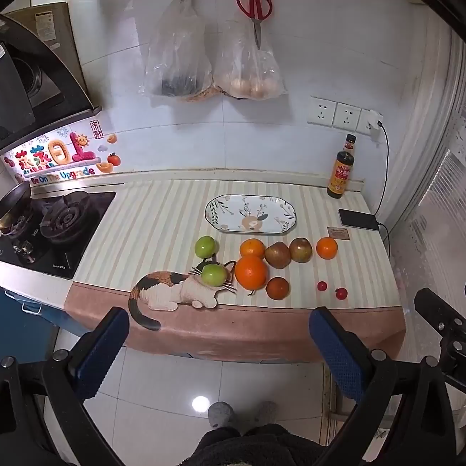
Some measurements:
Estimate the physical length of the floral plate at column 229, row 212 from the picture. In centimeters, please.
=> 28.3 cm or so.
the green apple at column 215, row 274 how wide
In centimeters, please.
=> Around 6.4 cm, I'd say.
Which object lies further away from the lens, the black gas hob at column 50, row 243 or the green apple at column 215, row 274?
=> The more distant is the black gas hob.
Between the smaller orange at column 253, row 246 and the floral plate at column 229, row 212, which is further from where the shot was taken?
=> the floral plate
